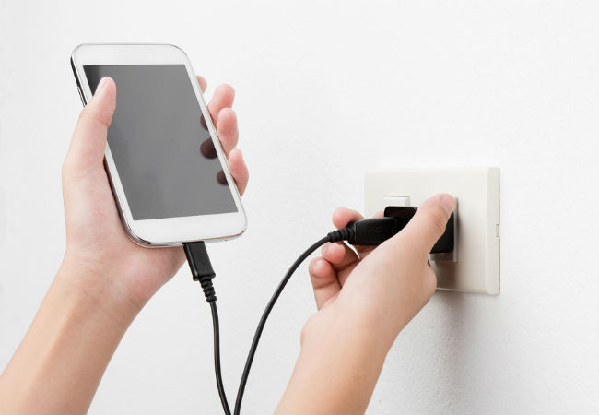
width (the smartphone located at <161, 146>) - 0.084 m
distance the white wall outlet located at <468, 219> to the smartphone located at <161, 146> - 0.233 m
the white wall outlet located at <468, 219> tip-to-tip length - 0.098 m
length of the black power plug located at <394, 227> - 0.069 m
